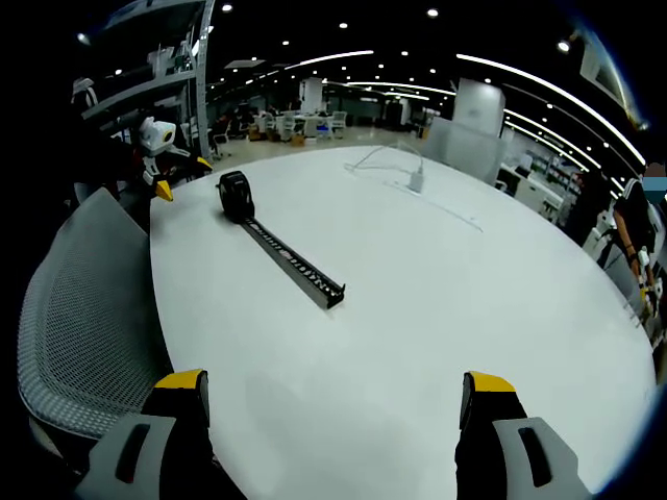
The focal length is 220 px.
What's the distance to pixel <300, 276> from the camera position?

Approx. 26.2 centimetres.

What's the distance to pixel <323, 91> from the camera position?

Approx. 436.6 centimetres.

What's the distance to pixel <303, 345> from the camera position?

Approx. 20.0 centimetres.

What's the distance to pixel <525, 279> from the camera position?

Approx. 28.4 centimetres.

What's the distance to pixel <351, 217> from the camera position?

Approx. 37.8 centimetres.

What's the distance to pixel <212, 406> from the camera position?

Approx. 14.2 centimetres.

